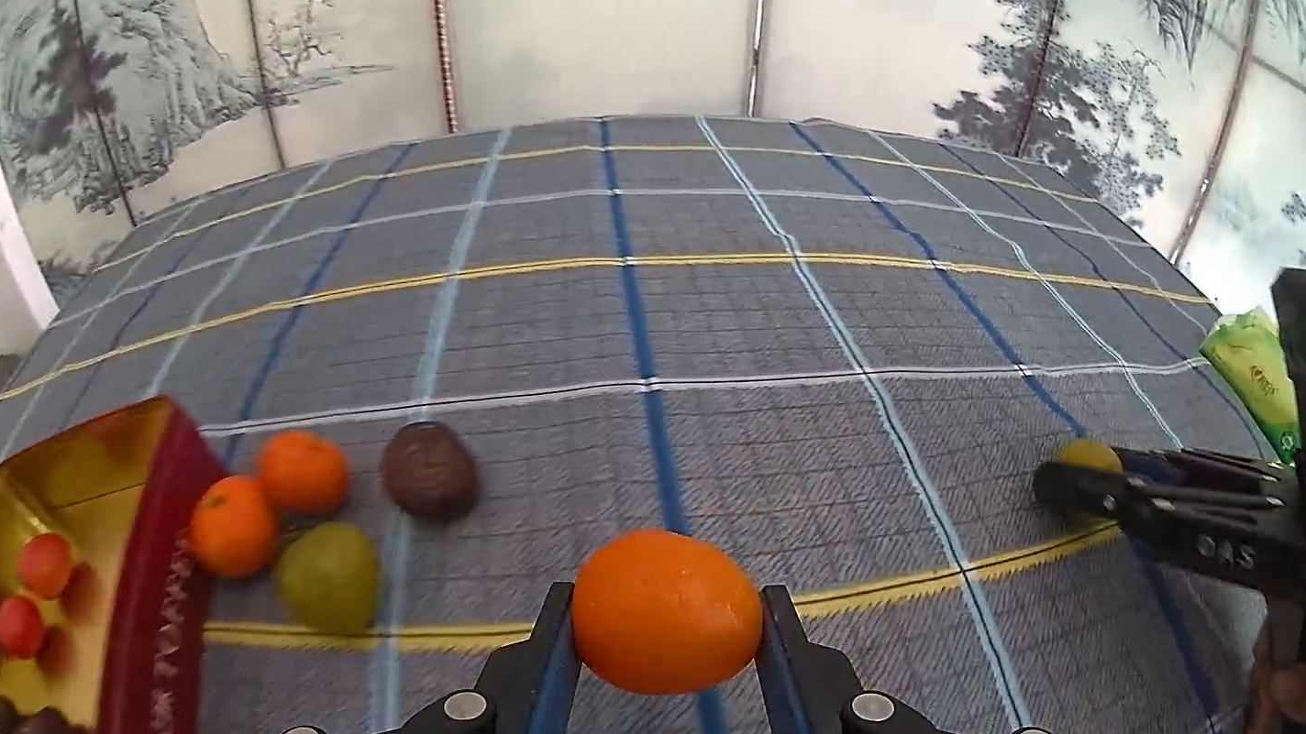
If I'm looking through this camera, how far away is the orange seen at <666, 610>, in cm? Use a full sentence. The orange seen at <666, 610> appears at a camera distance of 10.0 cm.
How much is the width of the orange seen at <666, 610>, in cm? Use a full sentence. The true width of the orange seen at <666, 610> is 3.7 cm.
